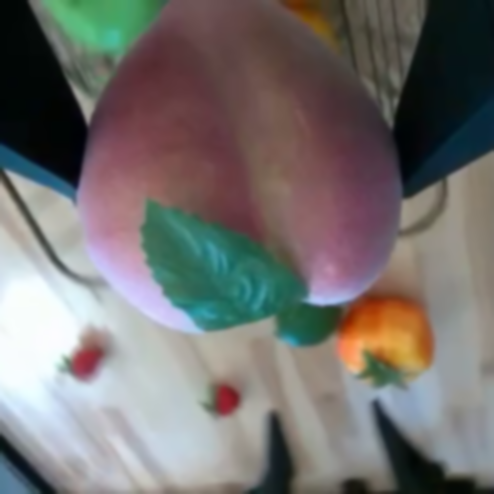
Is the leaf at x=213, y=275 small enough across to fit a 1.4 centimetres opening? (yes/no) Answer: No
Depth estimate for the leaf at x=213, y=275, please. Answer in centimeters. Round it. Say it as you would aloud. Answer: Eight centimetres
